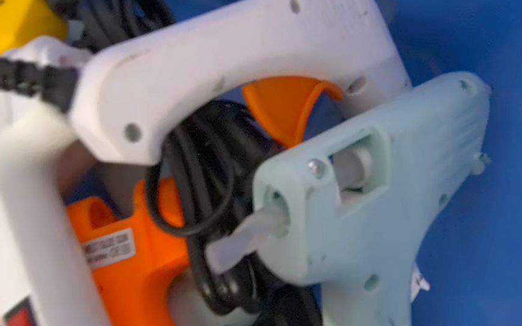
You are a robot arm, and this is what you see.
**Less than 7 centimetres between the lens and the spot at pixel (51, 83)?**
No.

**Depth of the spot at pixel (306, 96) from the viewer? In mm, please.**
129 millimetres.

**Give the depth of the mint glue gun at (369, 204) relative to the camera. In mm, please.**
105 millimetres.

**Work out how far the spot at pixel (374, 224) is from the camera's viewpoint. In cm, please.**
10.8 centimetres.

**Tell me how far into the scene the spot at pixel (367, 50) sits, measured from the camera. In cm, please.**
13.0 centimetres.

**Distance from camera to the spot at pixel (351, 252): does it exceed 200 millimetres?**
No.

